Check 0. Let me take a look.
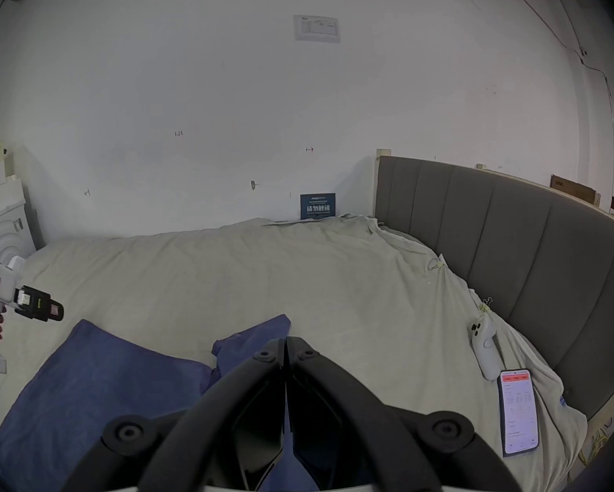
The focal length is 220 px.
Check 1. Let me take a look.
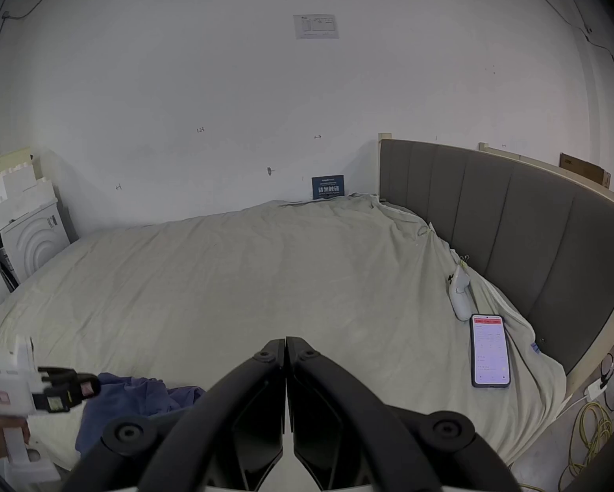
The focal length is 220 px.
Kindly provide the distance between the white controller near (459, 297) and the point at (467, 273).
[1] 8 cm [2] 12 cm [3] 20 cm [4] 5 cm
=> 1
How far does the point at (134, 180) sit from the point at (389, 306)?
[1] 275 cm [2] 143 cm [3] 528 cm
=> 2
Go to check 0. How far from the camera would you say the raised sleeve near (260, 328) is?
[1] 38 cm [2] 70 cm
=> 1
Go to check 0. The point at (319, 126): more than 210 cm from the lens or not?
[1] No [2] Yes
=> 1
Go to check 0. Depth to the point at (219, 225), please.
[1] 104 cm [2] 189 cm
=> 1
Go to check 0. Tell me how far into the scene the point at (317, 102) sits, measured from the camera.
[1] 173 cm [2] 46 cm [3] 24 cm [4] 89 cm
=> 4
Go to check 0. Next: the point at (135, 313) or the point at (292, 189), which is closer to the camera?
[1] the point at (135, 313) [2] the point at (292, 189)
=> 1
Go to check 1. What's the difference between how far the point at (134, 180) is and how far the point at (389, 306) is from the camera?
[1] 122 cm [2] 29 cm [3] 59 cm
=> 3
